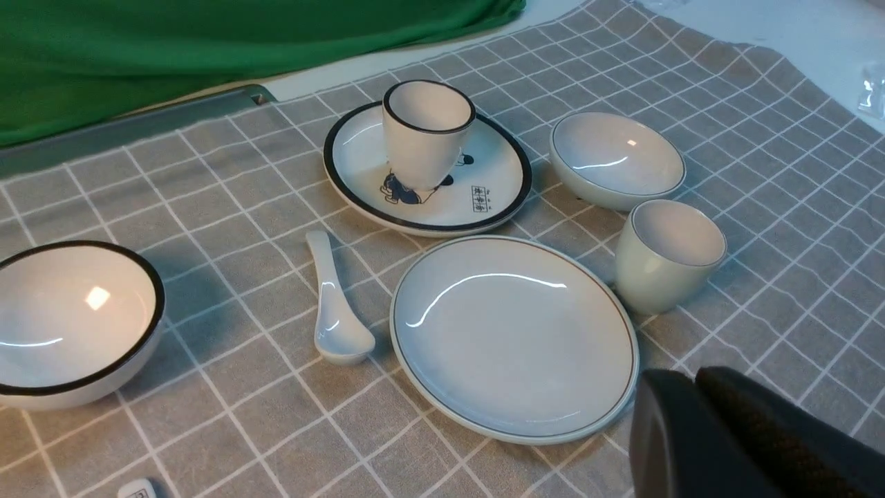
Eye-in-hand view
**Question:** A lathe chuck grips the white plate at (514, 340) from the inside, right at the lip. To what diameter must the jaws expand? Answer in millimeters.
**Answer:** 165mm

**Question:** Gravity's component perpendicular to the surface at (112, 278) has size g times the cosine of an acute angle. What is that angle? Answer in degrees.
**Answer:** 49 deg

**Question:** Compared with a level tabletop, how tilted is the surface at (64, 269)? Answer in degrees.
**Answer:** 49 deg

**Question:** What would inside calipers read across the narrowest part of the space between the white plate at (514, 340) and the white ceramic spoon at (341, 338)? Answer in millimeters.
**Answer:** 13mm

